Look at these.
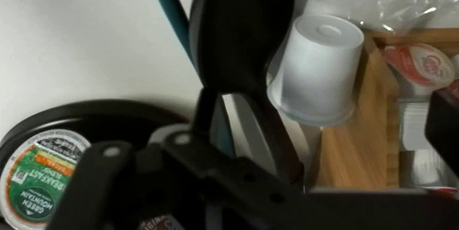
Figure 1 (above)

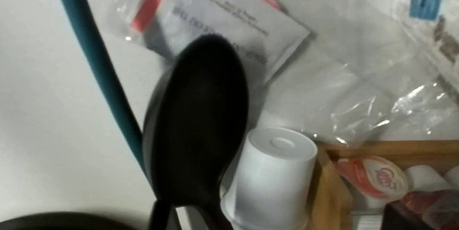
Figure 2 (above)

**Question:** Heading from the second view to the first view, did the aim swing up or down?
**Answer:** down

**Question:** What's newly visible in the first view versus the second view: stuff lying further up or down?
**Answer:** down

